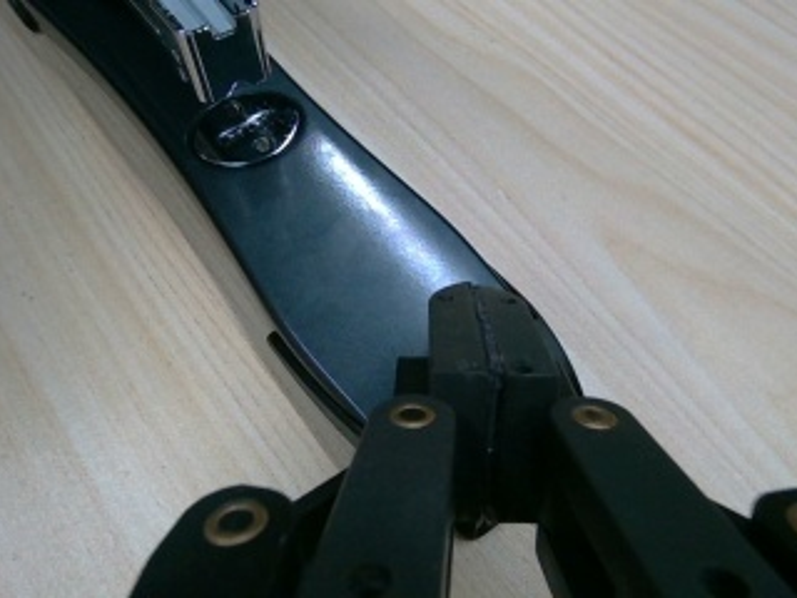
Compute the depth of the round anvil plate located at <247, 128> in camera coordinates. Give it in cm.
13.5 cm from the camera.
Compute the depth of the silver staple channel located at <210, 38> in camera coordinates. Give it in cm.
11.1 cm from the camera.
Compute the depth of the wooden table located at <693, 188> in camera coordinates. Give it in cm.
16.0 cm from the camera.
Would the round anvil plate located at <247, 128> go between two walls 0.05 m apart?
yes
